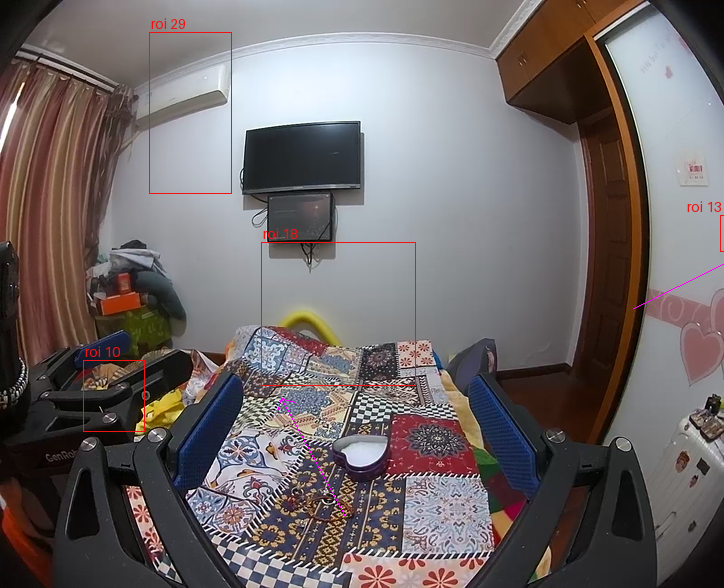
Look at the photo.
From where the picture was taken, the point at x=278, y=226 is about 1.56 metres away.
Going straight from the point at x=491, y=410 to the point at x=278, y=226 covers 1.62 metres.
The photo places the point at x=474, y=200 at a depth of 1.57 metres.
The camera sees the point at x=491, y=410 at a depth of 0.09 metres.
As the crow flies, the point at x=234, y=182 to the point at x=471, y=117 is 1.63 metres.
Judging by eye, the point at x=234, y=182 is 1.59 metres from the camera.
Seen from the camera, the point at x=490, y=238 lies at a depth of 1.61 metres.
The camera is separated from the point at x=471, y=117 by 1.46 metres.
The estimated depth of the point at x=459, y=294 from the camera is 1.68 metres.
